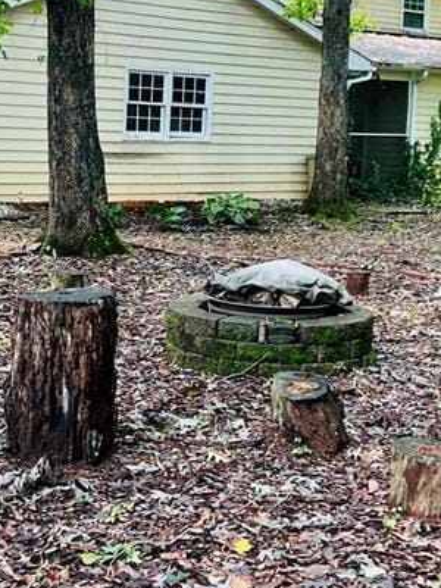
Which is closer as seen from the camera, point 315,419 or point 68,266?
point 315,419

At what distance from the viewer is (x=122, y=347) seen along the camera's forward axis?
570 cm

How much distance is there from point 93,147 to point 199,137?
5.93m

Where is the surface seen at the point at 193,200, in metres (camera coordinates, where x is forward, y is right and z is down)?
(14.57, -0.47, -1.62)

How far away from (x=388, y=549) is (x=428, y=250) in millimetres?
8181

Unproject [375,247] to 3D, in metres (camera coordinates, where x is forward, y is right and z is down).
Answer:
(10.97, 1.99, -0.60)

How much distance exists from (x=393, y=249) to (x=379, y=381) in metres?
5.98

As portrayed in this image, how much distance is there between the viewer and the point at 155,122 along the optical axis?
46.7 feet

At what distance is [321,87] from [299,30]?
6.52 feet

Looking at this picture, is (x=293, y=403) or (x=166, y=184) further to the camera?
(x=166, y=184)

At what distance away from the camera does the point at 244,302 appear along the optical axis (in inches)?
211

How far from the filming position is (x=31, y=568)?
9.60 feet

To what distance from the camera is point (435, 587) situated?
9.64ft

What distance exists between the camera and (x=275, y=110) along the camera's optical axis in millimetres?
15479

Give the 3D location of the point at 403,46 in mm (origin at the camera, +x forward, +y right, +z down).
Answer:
(20083, 4354, -5905)

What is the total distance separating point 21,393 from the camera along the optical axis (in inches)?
145

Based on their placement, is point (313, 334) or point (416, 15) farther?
point (416, 15)

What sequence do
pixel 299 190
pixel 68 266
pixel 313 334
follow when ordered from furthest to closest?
1. pixel 299 190
2. pixel 68 266
3. pixel 313 334

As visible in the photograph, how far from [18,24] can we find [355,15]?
767cm

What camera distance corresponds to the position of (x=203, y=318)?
5217 millimetres

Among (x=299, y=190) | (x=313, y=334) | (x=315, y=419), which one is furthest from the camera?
(x=299, y=190)

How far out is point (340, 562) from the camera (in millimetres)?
3072

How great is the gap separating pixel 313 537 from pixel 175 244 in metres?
7.45
